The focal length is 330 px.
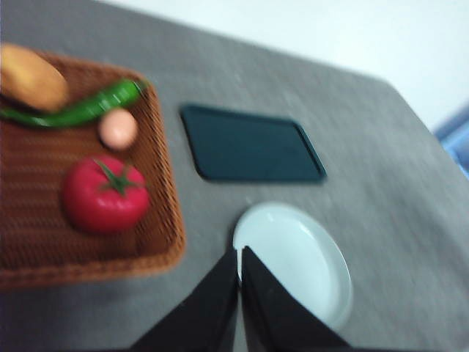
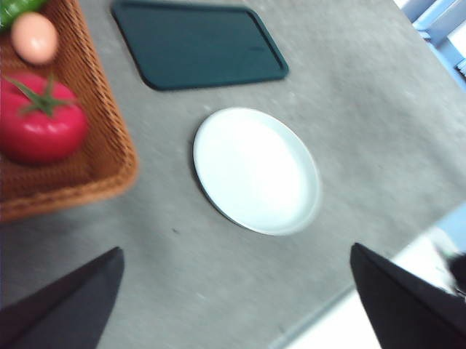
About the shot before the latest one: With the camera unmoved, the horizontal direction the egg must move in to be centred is right.
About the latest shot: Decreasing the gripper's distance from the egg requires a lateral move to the left.
